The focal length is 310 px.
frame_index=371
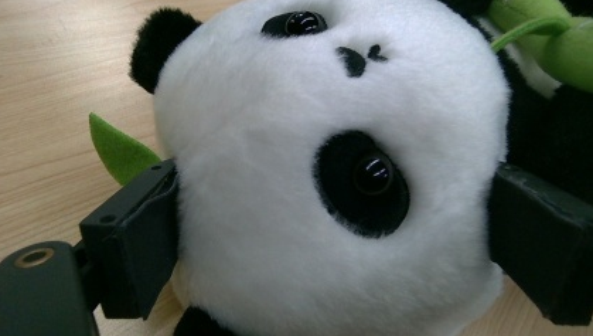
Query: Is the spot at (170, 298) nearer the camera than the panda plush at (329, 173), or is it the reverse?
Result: The panda plush at (329, 173).
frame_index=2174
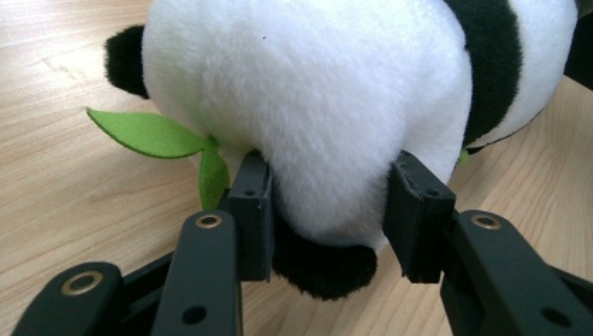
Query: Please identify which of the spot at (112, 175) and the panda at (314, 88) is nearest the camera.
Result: The panda at (314, 88).
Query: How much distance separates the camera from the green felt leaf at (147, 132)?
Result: 0.098 m.
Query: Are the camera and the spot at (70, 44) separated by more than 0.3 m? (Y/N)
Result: N.
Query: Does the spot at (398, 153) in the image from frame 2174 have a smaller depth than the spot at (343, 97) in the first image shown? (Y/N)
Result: N.
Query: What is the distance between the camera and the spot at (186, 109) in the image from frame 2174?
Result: 0.101 m.
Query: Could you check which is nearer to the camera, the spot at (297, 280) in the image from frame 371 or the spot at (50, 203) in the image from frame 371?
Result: The spot at (297, 280) in the image from frame 371.
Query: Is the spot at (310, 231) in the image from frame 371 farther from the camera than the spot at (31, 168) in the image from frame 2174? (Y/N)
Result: N.
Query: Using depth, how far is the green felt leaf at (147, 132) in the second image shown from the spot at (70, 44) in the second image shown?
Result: 0.159 m.
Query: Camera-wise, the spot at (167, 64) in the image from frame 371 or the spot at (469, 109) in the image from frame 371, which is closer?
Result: The spot at (469, 109) in the image from frame 371.
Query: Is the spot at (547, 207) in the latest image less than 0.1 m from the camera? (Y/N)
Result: N.
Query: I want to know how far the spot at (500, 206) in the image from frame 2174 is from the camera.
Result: 0.212 m.
